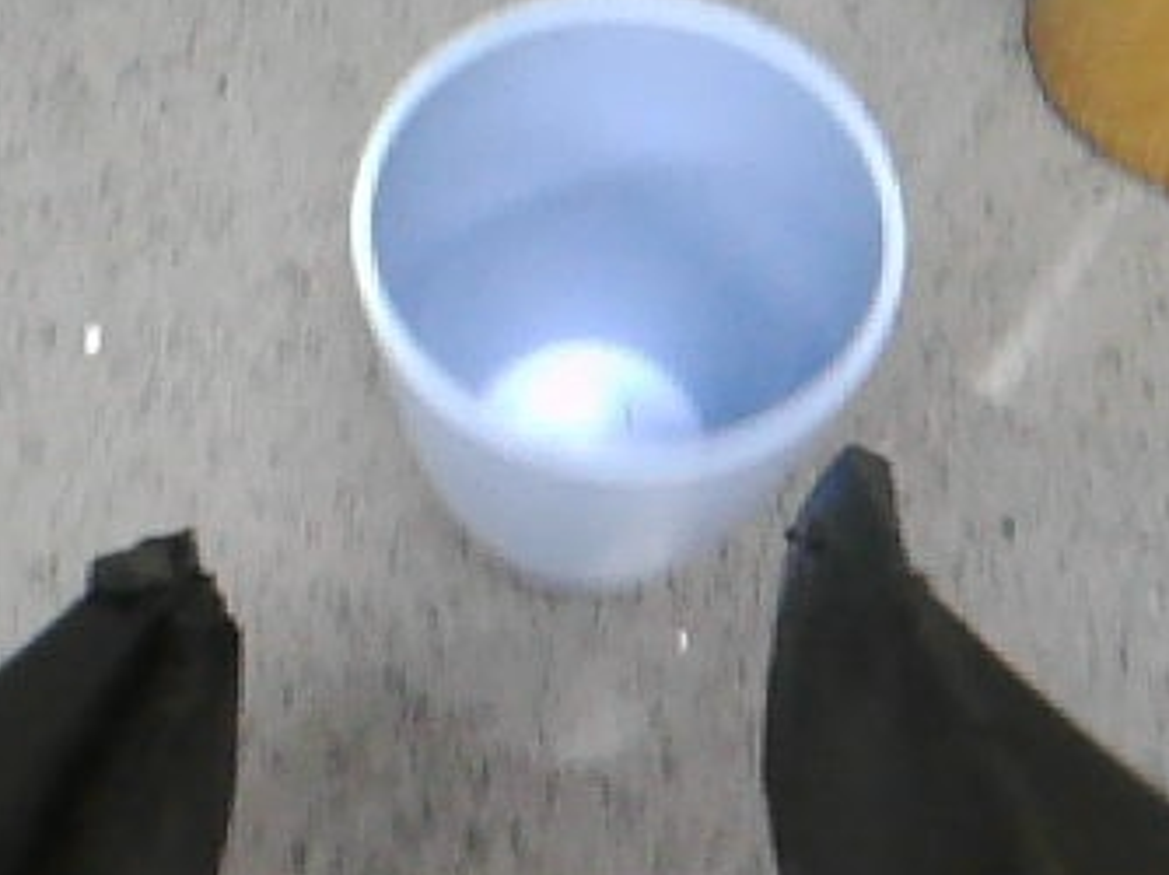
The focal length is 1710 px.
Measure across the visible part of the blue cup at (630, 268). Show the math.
Actual span ≈ 7.8 cm
Edges: (394, 380), (888, 147)
Span in pixels = √((888 − 394)² + (380 − 147)²) = 546 px
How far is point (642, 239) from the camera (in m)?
0.307
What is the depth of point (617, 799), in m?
0.308
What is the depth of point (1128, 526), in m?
0.334
